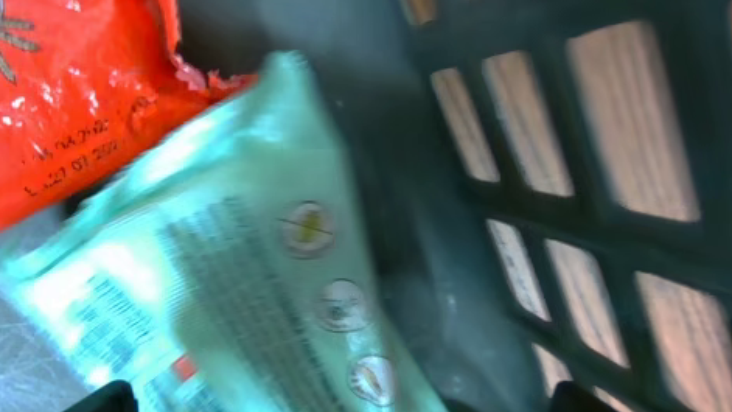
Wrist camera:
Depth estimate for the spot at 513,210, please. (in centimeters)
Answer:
11.1
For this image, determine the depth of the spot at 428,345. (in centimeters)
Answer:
14.5
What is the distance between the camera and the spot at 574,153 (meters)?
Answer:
0.086
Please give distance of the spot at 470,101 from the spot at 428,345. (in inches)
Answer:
2.9
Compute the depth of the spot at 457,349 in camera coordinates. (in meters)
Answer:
0.145
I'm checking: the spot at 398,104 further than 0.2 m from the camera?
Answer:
No.
